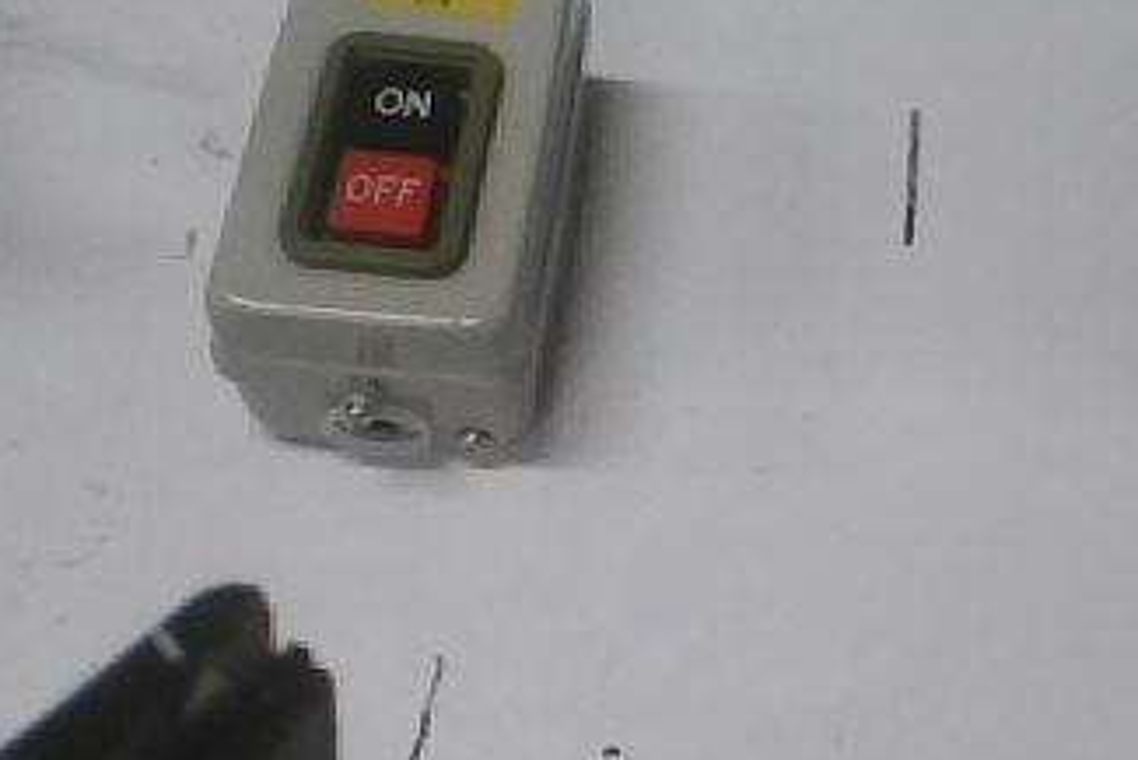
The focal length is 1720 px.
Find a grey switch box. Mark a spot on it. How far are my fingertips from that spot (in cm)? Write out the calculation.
Where the fingertips would meet: pixel (835, 698), depth ≈ 11.7 cm
Grey switch box: pixel (386, 274), depth ≈ 30.8 cm
Ahead = object depth − fingertip depth = 30.8 − 11.7 = 19.1 cm
Right of the fingertips ≈ -7.5 cm
Down from the fingertips ≈ -2.3 cm
Distance = √(ahead² + right² + down²) = √(19.1² + (-7.5)² + (-2.3)²) = 20.6 cm
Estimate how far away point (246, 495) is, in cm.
33.7
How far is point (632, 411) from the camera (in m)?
0.353
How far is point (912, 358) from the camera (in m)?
0.365
